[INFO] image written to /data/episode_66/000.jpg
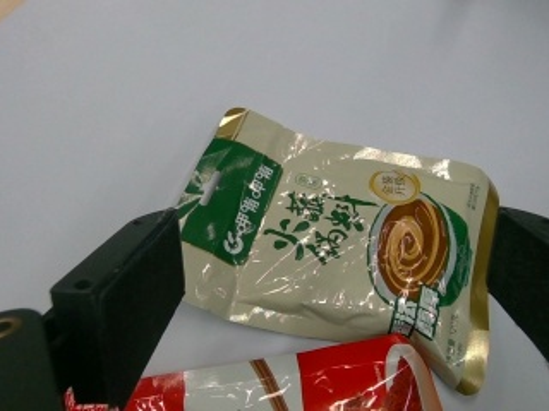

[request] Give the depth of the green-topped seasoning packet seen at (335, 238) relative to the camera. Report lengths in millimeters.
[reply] 207 millimeters.
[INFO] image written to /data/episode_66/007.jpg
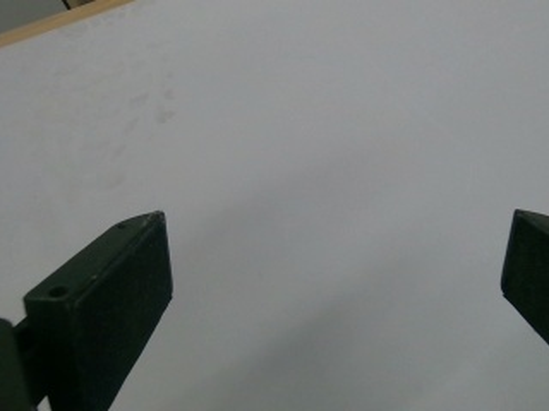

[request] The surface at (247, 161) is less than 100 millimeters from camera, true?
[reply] No.
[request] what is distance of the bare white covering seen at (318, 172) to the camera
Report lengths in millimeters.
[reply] 191 millimeters.
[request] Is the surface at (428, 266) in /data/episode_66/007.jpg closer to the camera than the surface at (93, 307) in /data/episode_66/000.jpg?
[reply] No.
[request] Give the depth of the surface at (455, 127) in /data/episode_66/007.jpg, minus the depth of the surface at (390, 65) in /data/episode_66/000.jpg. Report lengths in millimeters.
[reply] -77 millimeters.
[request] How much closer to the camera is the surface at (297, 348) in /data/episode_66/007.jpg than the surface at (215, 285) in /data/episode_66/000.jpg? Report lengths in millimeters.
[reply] 63 millimeters.
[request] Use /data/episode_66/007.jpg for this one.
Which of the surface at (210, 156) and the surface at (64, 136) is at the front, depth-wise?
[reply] The surface at (210, 156).
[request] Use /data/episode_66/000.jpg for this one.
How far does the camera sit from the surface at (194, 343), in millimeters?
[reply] 200 millimeters.
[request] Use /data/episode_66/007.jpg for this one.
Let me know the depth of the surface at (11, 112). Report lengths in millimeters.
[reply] 271 millimeters.
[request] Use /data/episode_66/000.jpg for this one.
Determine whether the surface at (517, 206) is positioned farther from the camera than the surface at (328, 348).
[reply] Yes.
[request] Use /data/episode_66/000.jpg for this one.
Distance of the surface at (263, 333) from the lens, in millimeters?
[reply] 199 millimeters.
